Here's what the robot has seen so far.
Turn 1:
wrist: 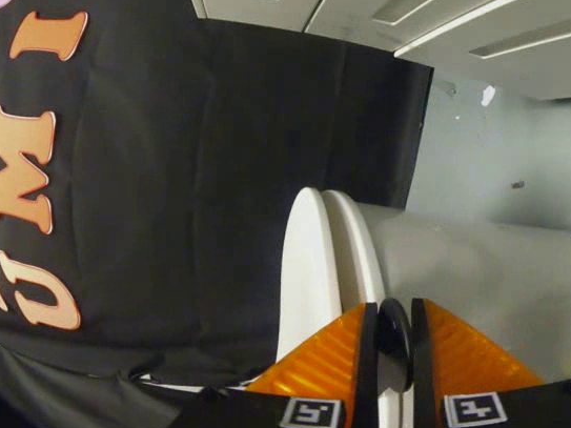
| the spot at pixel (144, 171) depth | 85.7 centimetres |
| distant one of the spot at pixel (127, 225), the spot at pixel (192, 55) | the spot at pixel (127, 225) |
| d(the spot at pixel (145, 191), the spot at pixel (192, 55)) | 41.1 centimetres |
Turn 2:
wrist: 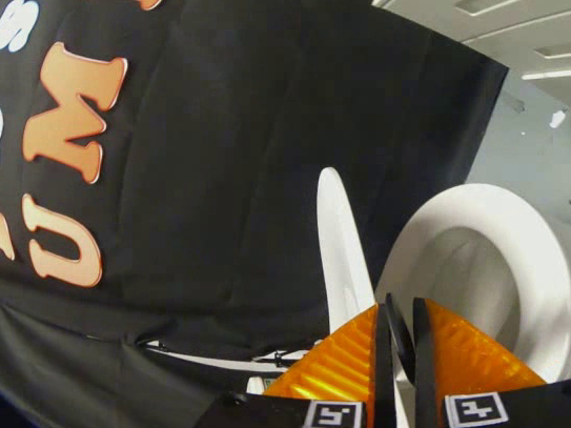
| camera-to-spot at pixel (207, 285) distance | 123.9 centimetres |
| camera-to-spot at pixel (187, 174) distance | 104.4 centimetres |
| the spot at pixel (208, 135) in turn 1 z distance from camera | 84.3 centimetres |
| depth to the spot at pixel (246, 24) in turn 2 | 88.1 centimetres |
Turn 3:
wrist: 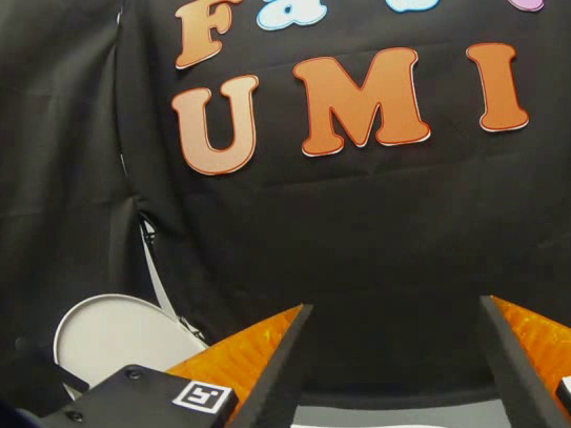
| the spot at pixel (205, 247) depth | 128.8 centimetres |
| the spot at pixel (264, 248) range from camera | 118.9 centimetres |
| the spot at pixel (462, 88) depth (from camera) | 88.5 centimetres |
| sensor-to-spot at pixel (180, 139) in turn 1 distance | 83.9 centimetres |
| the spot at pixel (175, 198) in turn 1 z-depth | 90.0 centimetres |
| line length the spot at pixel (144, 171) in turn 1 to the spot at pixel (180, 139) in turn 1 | 13.9 centimetres |
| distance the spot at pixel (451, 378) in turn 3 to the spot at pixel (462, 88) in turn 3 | 123.2 centimetres |
